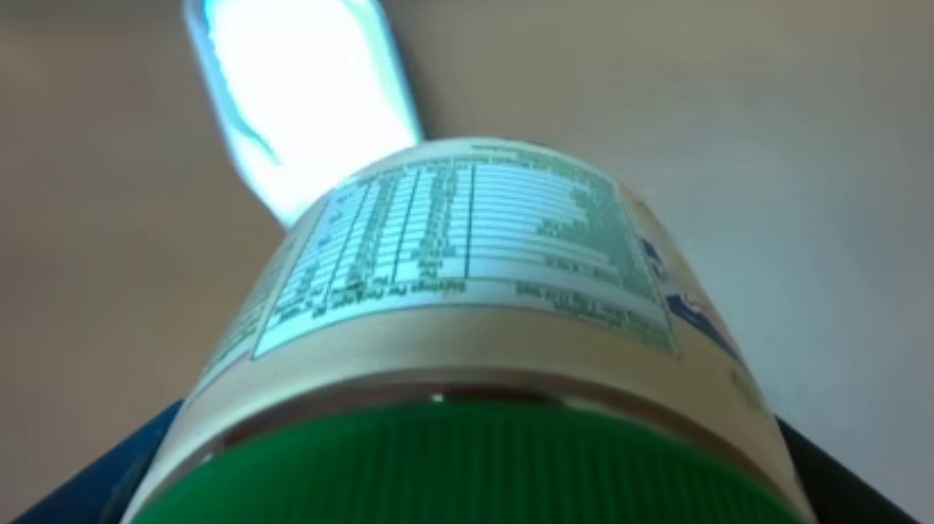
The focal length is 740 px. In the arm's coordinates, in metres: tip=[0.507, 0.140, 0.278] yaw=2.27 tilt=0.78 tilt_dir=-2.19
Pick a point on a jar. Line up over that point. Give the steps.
Jar: pixel (465, 277)
Going straight down, the gripper lands at: (479, 441)
Gap right in the image ≈ 0.004 m
Gap up in the image ≈ 0.016 m
Image right, in the arm's axes = (cos(yaw), sin(yaw)) = (cos(2.27), sin(2.27)) = (-0.644, 0.765)
Image up, in the arm's axes = (-sin(yaw), cos(yaw)) = (-0.765, -0.644)
Move = gap right · image right + gap up · image up = 0.004 · (-0.644, 0.765) + 0.016 · (-0.765, -0.644) = (-0.015, -0.007) m
Target = tip + move = (0.507, 0.140) + (-0.015, -0.007) = (0.492, 0.133) m
Length of the move = √((-0.015)² + (-0.007)²) = 0.017 m
Lined up already (within 0.02 m)? 0.017 < 0.02, so yes
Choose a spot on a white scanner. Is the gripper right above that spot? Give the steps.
White scanner: pixel (300, 53)
Going straight down, the gripper lands at: (479, 441)
Gap right in the image ≈ -0.150 m
Gap up in the image ≈ 0.181 m
Image right, in the arm's axes = (cos(yaw), sin(yaw)) = (cos(2.27), sin(2.27)) = (-0.644, 0.765)
Image up, in the arm's axes = (-sin(yaw), cos(yaw)) = (-0.765, -0.644)
Move = gap right · image right + gap up · image up = -0.150 · (-0.644, 0.765) + 0.181 · (-0.765, -0.644) = (-0.042, -0.231) m
Target = tip + move = (0.507, 0.140) + (-0.042, -0.231) = (0.465, -0.091) m
Length of the move = √((-0.042)² + (-0.231)²) = 0.235 m
Lined up (within 0.02 m)? 0.235 ≥ 0.02, so no
